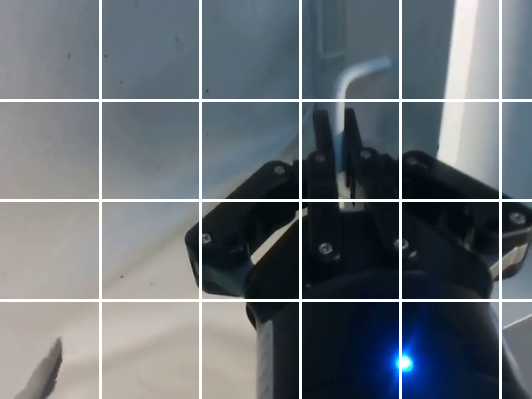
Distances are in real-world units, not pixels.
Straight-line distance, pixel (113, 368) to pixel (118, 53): 351 mm.
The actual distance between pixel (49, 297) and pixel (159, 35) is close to 273 mm.
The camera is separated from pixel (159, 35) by 442 mm.
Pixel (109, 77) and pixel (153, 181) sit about 109 mm from each other.
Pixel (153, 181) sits 500 mm from the camera.
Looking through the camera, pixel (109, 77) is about 437 mm away.
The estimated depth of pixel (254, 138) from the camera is 535 mm.
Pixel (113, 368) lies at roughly 579 mm from the camera.
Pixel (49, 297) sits 501 mm from the camera.
